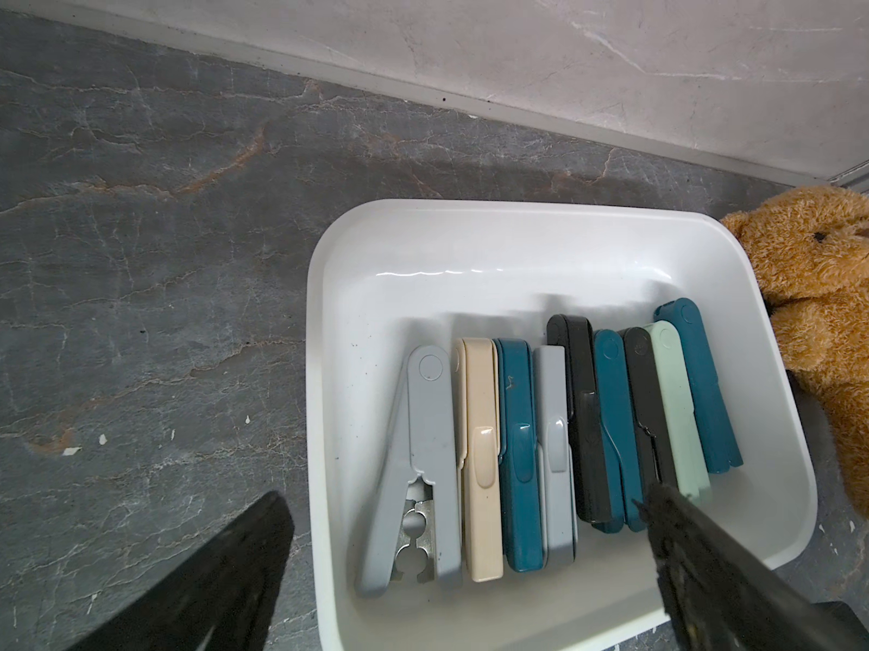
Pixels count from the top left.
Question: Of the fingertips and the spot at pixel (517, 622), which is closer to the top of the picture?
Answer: the fingertips

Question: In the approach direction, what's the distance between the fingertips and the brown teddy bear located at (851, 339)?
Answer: 0.227 m

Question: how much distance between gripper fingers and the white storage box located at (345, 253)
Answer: 0.169 m

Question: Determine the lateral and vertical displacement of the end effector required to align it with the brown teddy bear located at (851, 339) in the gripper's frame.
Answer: right by 0.353 m / down by 0.086 m

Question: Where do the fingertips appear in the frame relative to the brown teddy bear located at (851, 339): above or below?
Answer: below

